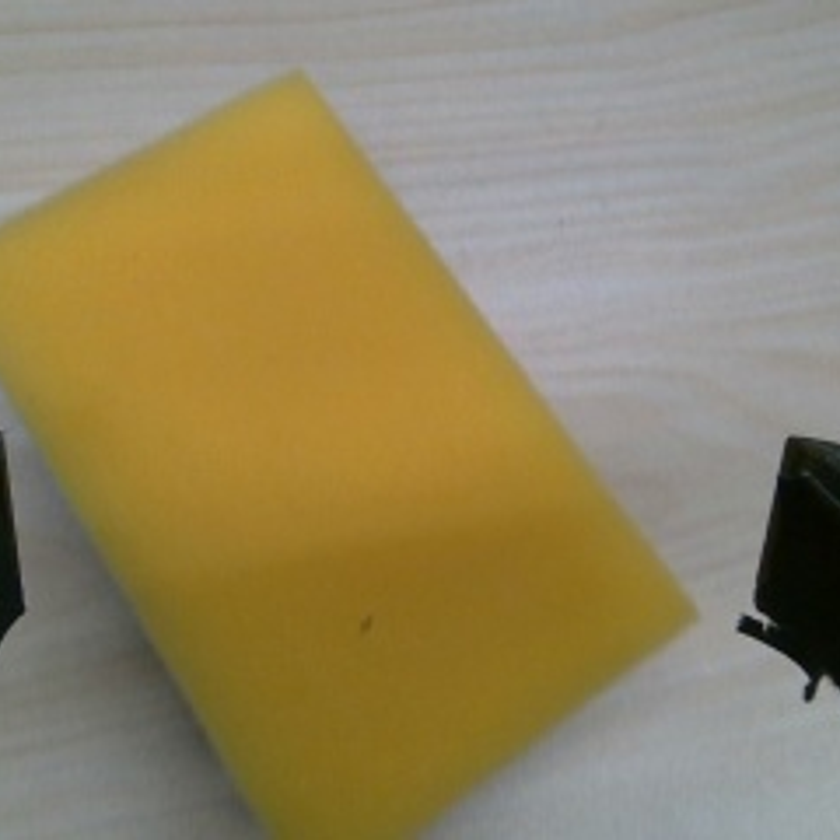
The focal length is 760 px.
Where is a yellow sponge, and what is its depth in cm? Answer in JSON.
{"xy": [397, 586], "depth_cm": 10.8}
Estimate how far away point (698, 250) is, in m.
0.164
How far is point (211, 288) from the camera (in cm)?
11.7
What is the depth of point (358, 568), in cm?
10.8
